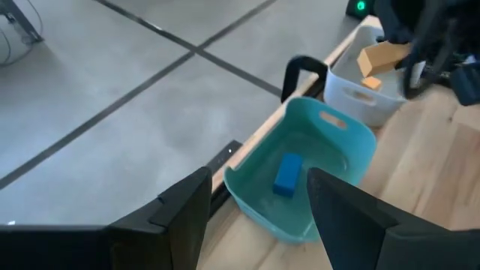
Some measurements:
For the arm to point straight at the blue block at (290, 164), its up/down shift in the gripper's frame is 0.11 m down.
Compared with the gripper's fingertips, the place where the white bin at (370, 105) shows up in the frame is higher.
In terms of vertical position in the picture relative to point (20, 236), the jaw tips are further up.
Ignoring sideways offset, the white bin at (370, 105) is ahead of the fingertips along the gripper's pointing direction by 0.31 m.
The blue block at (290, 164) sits 0.27 m from the gripper's fingertips.
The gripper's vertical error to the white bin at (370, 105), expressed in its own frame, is 0.03 m down.
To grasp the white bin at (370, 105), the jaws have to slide right.
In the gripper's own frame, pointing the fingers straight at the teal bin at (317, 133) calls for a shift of 0.12 m right and 0.08 m down.
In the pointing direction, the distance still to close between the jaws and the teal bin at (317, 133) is 0.30 m.
